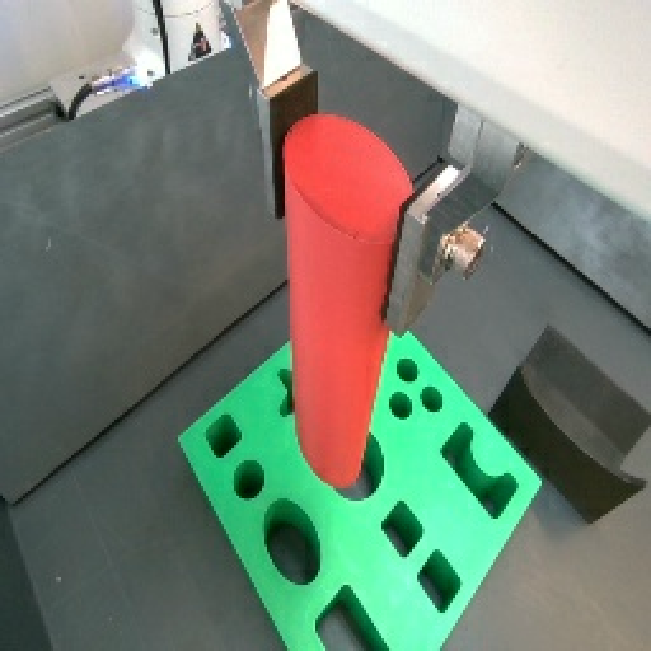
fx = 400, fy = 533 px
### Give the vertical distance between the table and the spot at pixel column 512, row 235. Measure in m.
0.000 meters

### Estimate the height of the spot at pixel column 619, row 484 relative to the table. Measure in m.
0.059 meters

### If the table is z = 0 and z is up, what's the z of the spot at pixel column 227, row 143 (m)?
0.118 meters

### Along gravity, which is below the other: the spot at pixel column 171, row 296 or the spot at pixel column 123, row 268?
the spot at pixel column 171, row 296

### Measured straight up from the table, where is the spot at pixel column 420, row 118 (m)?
0.058 meters

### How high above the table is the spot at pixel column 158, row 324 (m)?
0.039 meters

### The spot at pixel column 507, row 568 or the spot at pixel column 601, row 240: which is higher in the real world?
the spot at pixel column 601, row 240

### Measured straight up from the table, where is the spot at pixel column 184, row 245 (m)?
0.074 meters

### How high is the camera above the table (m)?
0.380 meters

